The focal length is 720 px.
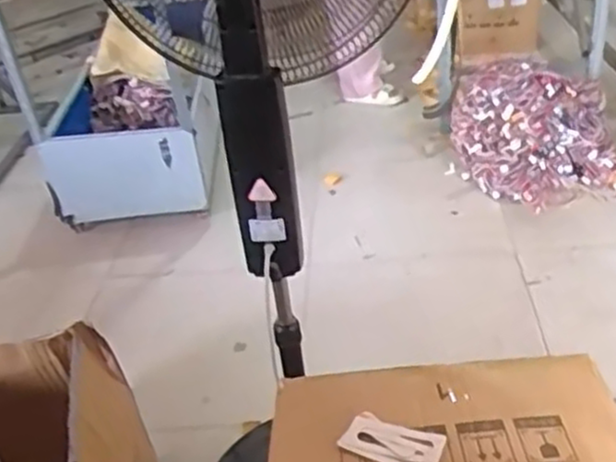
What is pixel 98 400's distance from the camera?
122.9cm

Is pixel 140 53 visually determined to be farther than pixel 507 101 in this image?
Yes

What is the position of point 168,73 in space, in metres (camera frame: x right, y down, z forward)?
(-0.448, -0.511, 2.407)

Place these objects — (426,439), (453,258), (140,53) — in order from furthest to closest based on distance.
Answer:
(140,53) > (453,258) > (426,439)

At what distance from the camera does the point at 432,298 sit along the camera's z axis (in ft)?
5.937

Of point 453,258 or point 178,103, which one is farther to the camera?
point 178,103

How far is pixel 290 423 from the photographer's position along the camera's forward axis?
2.551 ft

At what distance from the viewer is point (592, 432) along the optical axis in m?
0.727

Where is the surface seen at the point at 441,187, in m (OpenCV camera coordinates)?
(0.421, -0.136, 2.234)

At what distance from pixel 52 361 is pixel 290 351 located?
1.429 feet

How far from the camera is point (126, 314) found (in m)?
1.922

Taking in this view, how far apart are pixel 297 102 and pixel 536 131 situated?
880mm

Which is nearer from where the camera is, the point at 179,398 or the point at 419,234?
the point at 179,398

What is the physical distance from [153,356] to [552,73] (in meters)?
1.434

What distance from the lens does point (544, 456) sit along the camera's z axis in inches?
27.94

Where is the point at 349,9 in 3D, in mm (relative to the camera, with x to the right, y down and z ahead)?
(54, -283, 930)

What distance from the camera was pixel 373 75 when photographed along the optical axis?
9.019 ft

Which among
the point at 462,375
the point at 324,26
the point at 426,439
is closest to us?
the point at 426,439

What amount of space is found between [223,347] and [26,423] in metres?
0.463

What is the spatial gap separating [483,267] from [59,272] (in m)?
1.180

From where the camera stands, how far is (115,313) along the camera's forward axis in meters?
1.942

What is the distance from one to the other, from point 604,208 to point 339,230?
2.586 ft

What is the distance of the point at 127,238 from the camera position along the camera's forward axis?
218.2cm
